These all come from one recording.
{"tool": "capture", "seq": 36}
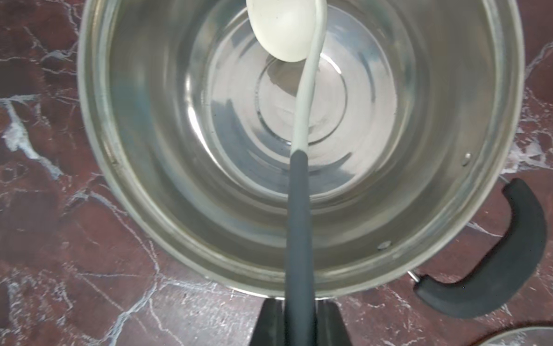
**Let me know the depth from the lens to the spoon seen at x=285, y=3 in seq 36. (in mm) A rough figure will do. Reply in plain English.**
The depth is 208mm.

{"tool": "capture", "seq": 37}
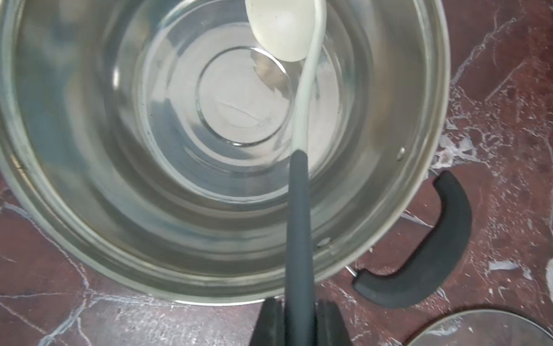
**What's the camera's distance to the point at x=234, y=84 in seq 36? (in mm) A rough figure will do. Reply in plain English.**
About 296mm.

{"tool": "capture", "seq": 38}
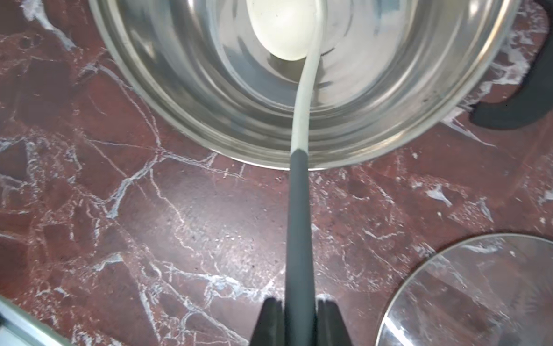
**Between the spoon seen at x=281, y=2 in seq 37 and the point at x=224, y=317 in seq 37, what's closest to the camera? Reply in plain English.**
The spoon seen at x=281, y=2 in seq 37 is closest.

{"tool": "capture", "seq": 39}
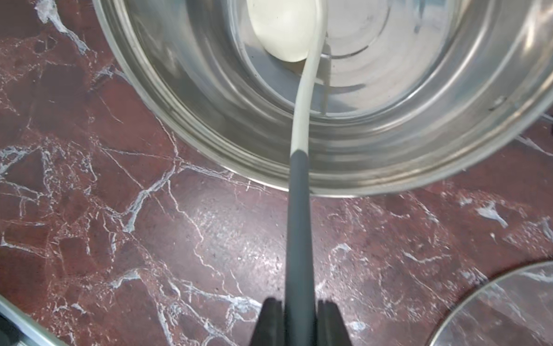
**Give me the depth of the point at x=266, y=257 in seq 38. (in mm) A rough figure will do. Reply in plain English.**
The camera is 316mm from the point at x=266, y=257 in seq 38.

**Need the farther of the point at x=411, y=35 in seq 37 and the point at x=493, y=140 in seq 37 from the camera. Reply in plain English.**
The point at x=493, y=140 in seq 37 is more distant.

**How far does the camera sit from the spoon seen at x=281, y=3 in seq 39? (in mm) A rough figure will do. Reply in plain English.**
208mm, roughly.

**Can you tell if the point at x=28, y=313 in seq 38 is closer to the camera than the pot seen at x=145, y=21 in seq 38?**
No

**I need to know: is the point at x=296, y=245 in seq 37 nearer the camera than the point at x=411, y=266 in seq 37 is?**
Yes

